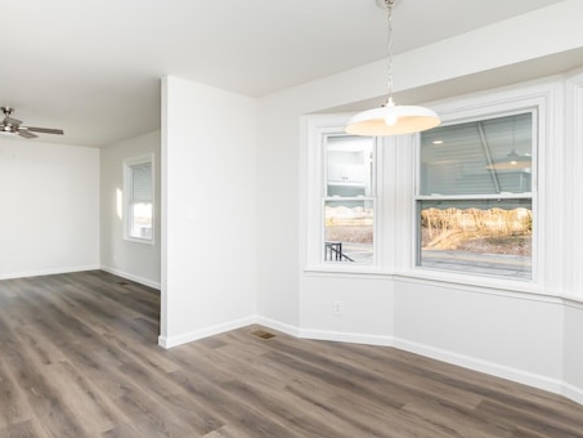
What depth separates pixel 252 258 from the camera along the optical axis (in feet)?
14.0

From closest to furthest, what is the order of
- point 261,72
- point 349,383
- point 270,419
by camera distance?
point 270,419 → point 349,383 → point 261,72

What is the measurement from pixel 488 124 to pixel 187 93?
2831 millimetres

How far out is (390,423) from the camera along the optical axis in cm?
228

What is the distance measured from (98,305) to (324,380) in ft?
11.9

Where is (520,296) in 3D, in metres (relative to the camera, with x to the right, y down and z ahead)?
(1.77, 0.60, 2.80)

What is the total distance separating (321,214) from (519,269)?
1.84 metres

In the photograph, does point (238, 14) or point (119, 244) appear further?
point (119, 244)

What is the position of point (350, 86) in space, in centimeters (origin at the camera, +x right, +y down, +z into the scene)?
(55, -123, 339)

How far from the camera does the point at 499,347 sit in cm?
289

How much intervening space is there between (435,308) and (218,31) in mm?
2903

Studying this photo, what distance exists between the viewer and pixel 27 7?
91.7 inches

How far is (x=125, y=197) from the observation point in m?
6.84

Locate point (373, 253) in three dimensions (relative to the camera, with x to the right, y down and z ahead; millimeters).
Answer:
(832, 345, 3664)

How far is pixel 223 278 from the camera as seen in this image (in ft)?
13.1

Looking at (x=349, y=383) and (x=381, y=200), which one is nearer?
(x=349, y=383)

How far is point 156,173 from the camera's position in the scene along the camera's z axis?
605 centimetres

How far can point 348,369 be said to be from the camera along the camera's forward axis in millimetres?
3045

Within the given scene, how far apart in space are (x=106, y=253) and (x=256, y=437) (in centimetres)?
651

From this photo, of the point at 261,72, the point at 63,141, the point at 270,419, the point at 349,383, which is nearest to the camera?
the point at 270,419

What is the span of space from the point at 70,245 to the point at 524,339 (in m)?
7.80

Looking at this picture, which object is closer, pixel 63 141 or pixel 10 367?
pixel 10 367

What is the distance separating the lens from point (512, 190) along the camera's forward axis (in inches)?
117
